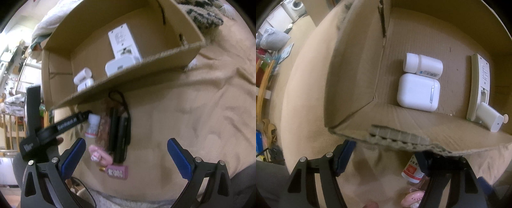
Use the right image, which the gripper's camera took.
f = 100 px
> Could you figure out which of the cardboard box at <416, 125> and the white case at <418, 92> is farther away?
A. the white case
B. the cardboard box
A.
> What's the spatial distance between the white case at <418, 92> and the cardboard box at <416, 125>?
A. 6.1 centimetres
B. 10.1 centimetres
A.
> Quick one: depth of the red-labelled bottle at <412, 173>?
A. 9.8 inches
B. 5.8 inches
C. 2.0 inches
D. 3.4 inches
D.
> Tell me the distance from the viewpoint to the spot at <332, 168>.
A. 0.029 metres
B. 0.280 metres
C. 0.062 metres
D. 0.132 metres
C.
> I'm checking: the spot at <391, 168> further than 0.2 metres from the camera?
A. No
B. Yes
A.
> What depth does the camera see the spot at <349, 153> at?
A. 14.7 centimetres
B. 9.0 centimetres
B.
